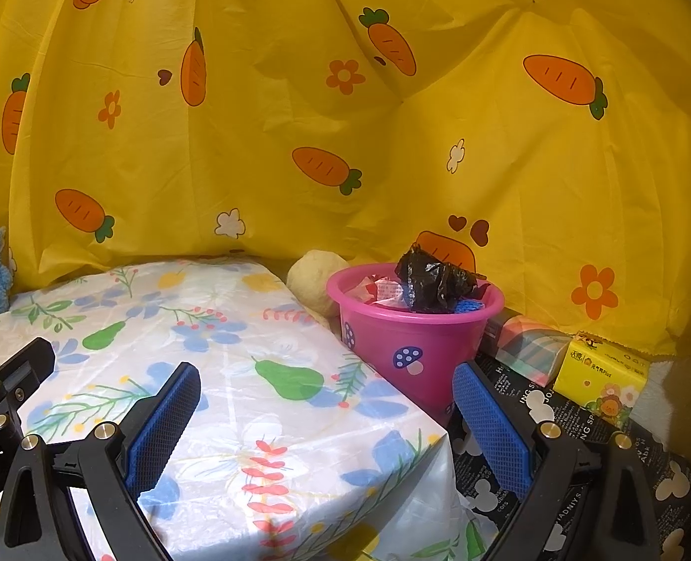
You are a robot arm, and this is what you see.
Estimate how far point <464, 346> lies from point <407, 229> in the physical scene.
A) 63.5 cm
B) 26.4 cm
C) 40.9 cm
C) 40.9 cm
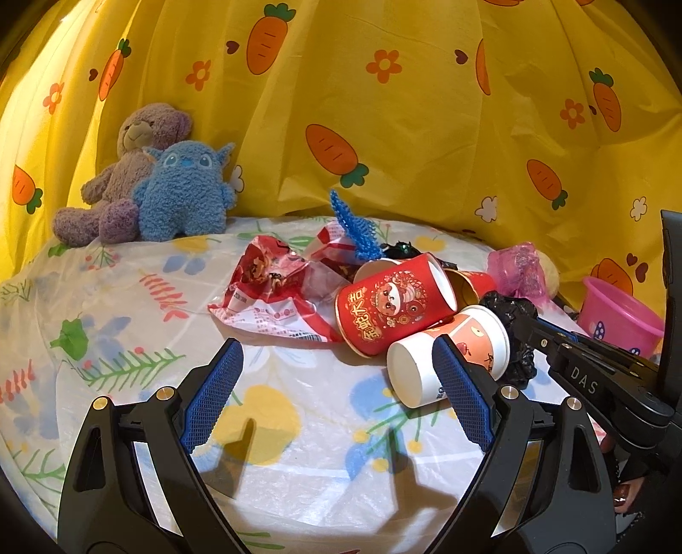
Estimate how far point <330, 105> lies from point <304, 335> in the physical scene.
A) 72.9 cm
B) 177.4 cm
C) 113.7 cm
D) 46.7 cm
D) 46.7 cm
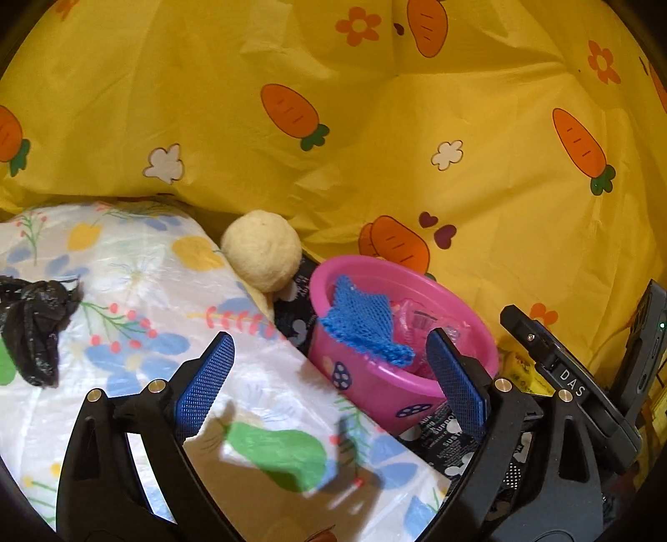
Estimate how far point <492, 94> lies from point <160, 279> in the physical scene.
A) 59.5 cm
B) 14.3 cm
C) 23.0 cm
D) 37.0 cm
A) 59.5 cm
